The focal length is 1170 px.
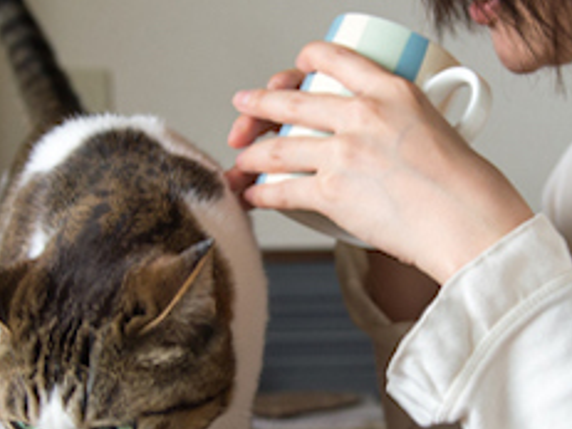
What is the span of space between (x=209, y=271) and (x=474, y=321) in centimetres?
19

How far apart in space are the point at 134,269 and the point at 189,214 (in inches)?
3.9

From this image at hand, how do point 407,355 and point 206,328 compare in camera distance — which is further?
point 206,328

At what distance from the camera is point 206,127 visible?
1757mm

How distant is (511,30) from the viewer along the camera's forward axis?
0.81 metres

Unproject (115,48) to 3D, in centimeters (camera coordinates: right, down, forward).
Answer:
(-24, -24, 176)

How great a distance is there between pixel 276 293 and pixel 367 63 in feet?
3.53

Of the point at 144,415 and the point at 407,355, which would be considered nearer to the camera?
the point at 407,355

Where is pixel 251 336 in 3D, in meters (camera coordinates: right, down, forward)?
(-0.02, 0.09, 0.85)

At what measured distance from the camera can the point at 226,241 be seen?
85 centimetres

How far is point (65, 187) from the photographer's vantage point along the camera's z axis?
87 cm

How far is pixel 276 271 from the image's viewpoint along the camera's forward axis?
5.77ft

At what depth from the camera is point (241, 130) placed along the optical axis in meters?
0.83

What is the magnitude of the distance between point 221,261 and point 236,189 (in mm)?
56

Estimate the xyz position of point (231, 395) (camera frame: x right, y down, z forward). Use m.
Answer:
(-0.04, 0.12, 0.80)

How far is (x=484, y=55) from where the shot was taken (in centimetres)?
171

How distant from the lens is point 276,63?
1.75 metres

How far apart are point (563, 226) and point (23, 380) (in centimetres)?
58

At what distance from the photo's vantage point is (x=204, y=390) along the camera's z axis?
77 cm

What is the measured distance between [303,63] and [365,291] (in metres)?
0.30
